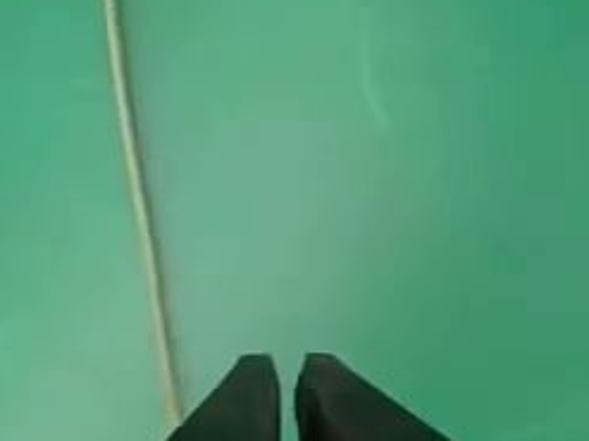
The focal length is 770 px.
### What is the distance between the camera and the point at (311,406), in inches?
3.6 in.

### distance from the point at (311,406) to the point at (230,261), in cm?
13.7 cm.

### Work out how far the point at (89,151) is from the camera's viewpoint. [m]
0.232 m.

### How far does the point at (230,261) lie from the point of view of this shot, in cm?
22.5 cm.

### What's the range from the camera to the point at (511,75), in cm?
25.0 cm.

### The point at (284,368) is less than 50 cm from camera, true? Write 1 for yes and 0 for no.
1

